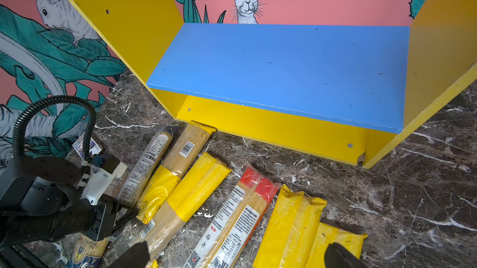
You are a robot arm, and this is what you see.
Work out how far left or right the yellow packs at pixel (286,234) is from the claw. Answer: right: 92 mm
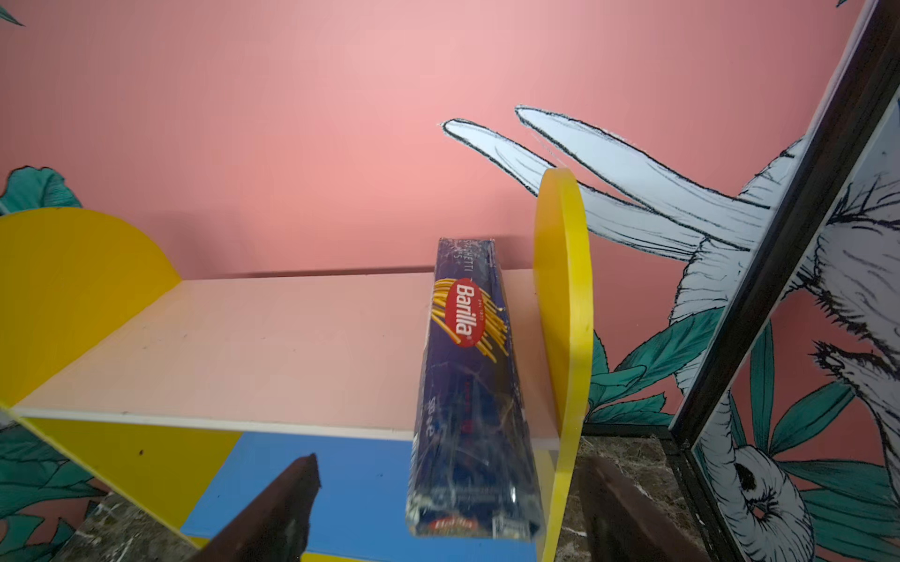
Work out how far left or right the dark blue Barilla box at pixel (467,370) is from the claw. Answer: right: 13 mm
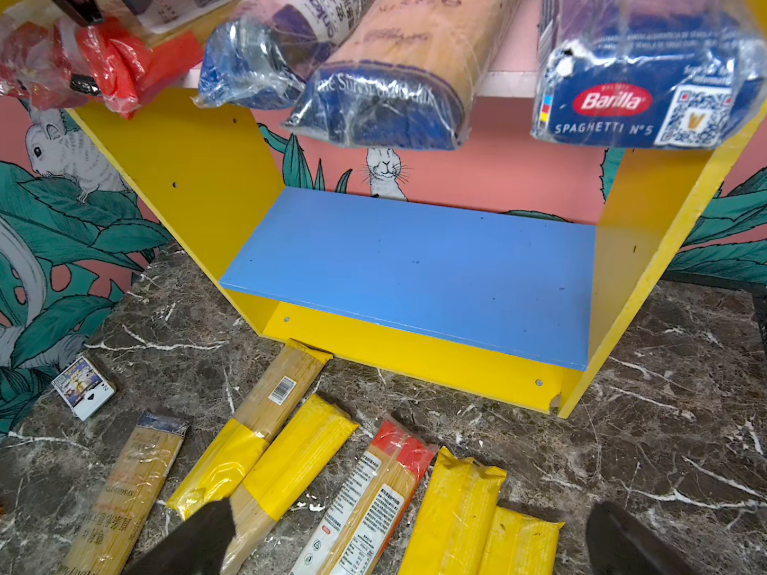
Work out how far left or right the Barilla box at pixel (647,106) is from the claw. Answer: right: 86 mm
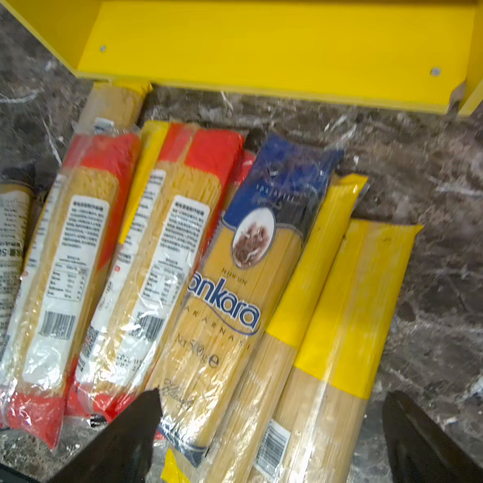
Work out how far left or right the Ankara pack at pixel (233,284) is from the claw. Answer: left: 33 mm
